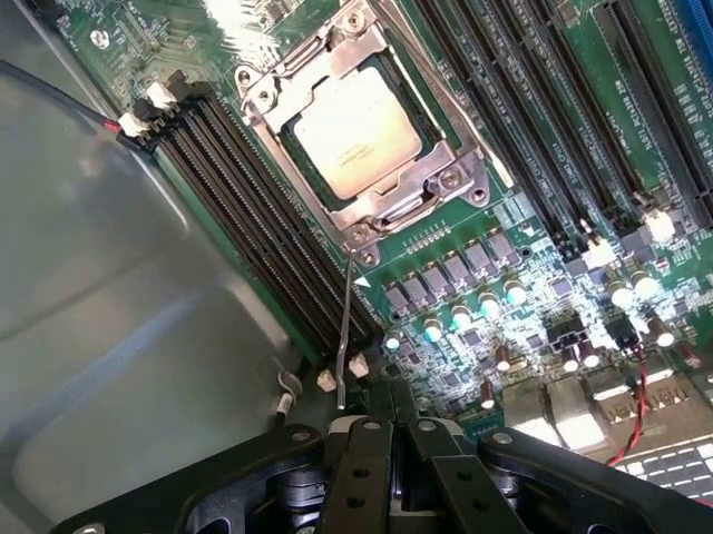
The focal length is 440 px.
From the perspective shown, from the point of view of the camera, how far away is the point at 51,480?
12.0 cm

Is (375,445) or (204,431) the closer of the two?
(375,445)

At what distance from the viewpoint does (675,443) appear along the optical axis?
0.554ft

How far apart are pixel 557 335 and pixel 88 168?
0.699ft

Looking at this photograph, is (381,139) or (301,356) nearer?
(381,139)

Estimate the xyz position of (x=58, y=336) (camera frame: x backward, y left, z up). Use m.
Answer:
(-0.140, 0.096, -0.021)

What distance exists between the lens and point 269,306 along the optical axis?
0.23 meters

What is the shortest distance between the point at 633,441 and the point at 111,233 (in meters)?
0.21

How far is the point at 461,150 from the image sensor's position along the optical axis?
17.6 cm

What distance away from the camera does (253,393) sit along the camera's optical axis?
0.667 ft

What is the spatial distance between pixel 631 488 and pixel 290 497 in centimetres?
7.0

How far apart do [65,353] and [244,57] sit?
5.23 inches

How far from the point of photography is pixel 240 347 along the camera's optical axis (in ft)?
0.69

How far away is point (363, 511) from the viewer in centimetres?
7.3

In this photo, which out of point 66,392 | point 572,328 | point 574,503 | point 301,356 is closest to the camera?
point 574,503

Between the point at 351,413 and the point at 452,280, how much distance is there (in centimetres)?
10.1

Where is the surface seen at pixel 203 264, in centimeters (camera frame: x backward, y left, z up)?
(-21.2, 7.4, 0.4)

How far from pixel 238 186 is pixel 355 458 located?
0.482 ft

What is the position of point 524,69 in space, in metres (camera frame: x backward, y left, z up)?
(-0.159, -0.061, 0.074)

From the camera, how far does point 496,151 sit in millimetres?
174

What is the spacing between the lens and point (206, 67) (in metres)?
0.19

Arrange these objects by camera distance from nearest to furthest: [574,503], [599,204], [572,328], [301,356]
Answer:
[574,503] < [599,204] < [572,328] < [301,356]

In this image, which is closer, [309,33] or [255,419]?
[309,33]
